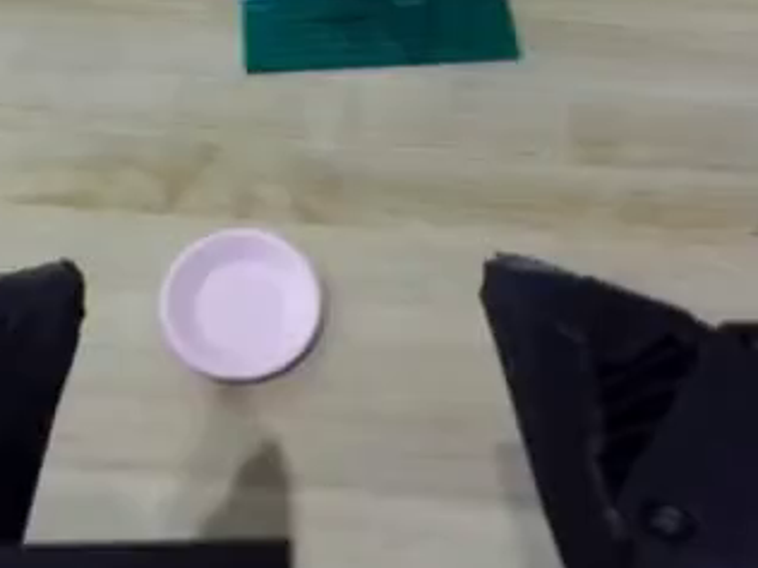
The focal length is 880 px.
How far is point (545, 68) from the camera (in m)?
0.505
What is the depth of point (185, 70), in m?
0.510
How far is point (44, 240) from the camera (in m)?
0.462
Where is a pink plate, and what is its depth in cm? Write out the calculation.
Pixel: (241, 303)
Opposite edges: (159, 305), (325, 305)
Size in the image = 325 - 159 = 166 px
Actual size: about 8.2 cm
Distance from the camera = focal length * actual size / size in the image = 880 * 8.2 / 166 = 43.5 cm
